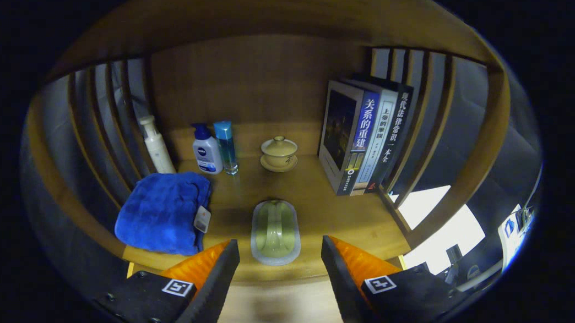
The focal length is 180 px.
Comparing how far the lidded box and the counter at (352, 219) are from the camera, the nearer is the lidded box.
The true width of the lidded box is 75 mm.
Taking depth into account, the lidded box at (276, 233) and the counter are 166 mm apart.
